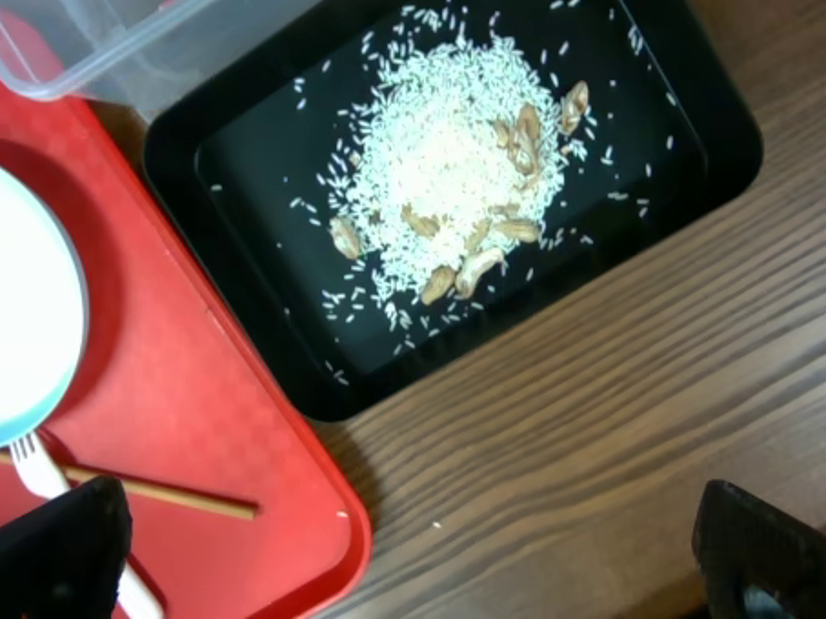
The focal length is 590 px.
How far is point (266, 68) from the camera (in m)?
0.312
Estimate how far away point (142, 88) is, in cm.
29.2
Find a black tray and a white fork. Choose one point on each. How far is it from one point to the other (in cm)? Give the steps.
Black tray: at (231, 142), depth ≈ 33.9 cm
White fork: at (39, 472), depth ≈ 36.6 cm
Gap in the image plane ≈ 23.7 cm
Depth gap = 36.6 - 33.9 = 2.7 cm
Straight-line distance = √(gap in the image plane² + depth gap²) = √(23.7² + 2.7²) = 23.9 cm
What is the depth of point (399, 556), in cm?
36.5
